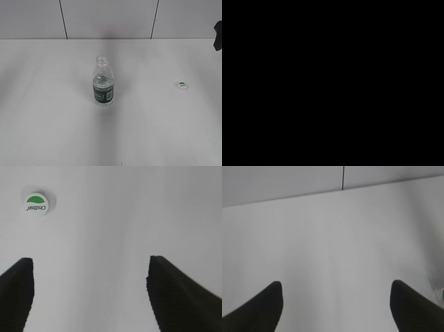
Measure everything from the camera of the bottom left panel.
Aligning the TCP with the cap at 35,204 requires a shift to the left.
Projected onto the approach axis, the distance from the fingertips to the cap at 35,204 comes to 16.8 cm.
